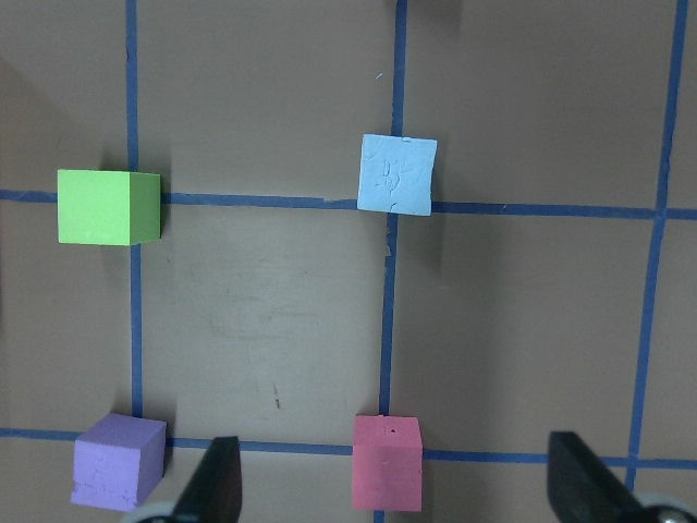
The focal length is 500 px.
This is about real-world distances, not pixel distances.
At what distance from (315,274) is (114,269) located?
0.627ft

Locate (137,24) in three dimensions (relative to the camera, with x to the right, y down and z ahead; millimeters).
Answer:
(-192, -215, 454)

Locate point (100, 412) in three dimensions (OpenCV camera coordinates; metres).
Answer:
(-0.247, 0.147, 0.497)

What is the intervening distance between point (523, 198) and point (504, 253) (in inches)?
2.05

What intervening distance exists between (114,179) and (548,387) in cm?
42.7

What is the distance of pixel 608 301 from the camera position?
1.535 feet

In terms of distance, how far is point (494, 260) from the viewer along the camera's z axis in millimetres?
467

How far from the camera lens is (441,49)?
0.447 m

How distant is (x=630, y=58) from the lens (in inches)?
17.41

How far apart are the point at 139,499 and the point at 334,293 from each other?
25.2 cm

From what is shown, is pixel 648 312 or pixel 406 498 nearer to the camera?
pixel 406 498

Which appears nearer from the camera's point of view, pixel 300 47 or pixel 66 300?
pixel 300 47

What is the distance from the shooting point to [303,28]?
450 mm

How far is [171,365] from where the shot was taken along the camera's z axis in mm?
490

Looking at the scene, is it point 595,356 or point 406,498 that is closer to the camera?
point 406,498

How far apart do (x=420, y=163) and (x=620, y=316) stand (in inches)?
9.56

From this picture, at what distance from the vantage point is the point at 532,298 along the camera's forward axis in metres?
0.470

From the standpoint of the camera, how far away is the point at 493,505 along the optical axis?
0.494 m

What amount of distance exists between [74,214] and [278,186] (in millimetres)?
170

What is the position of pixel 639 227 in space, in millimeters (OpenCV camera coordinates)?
(262, -33, 459)

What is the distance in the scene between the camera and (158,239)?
1.555 feet
